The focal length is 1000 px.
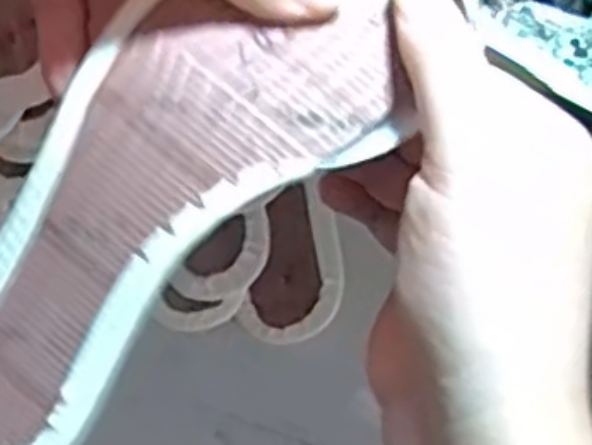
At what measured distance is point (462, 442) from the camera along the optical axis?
24.5 cm

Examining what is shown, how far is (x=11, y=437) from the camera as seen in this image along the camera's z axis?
313 millimetres

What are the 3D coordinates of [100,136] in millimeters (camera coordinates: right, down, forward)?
(-57, -25, 287)

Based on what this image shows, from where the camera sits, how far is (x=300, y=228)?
455 mm

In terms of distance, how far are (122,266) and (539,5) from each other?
0.146m

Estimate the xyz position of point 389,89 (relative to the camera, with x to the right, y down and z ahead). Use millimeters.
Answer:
(27, -38, 282)

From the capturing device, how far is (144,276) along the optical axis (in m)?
0.291

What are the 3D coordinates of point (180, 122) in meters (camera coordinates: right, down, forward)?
(-0.033, -0.028, 0.281)

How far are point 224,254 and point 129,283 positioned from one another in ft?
0.504

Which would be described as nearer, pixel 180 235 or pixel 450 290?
pixel 450 290

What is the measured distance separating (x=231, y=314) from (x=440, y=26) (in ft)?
0.696

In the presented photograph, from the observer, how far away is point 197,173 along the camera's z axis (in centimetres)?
28.1

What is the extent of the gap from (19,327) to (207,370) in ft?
0.528

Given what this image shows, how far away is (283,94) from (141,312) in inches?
3.02

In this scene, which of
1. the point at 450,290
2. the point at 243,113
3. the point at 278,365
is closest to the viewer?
the point at 450,290

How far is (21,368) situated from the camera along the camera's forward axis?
30.8 cm

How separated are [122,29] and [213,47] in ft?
0.090

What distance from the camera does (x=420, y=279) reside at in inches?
9.88

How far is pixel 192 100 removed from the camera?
11.06 inches

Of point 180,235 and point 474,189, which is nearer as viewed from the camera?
point 474,189

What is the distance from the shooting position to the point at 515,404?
24.1cm

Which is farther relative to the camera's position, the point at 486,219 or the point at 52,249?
the point at 52,249

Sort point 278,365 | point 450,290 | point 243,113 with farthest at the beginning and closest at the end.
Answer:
point 278,365, point 243,113, point 450,290
